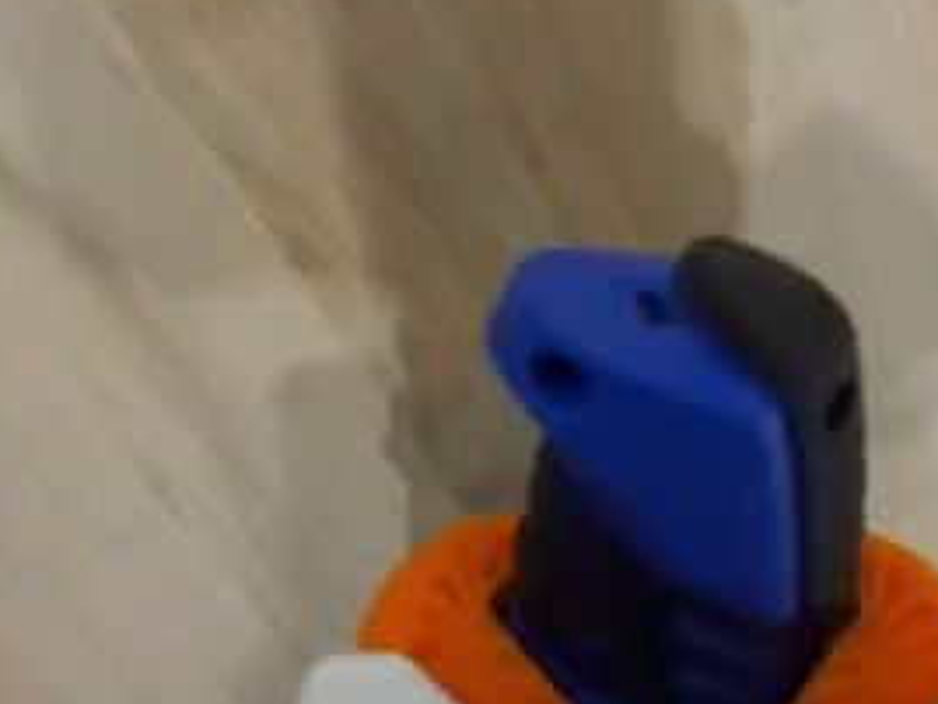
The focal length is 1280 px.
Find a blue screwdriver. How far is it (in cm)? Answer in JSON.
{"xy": [656, 453], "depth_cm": 15.4}
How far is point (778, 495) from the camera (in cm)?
15.3
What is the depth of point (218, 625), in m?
0.26
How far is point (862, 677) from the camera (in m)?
0.16
